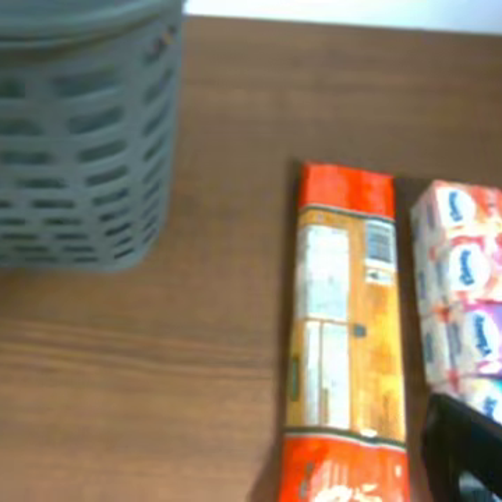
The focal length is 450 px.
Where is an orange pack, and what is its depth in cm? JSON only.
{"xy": [345, 427], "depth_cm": 30.4}
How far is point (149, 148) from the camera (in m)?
0.230
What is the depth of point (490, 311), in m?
0.318
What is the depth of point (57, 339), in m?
0.362
